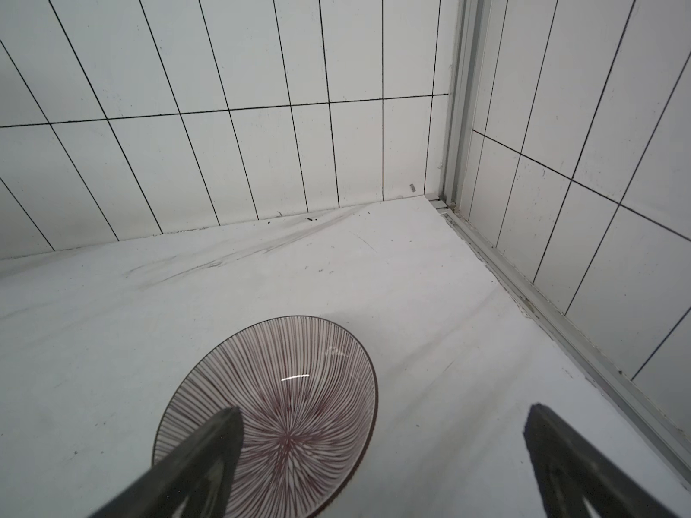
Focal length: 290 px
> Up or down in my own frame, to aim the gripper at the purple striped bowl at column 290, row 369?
down
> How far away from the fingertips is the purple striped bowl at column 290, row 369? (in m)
0.133
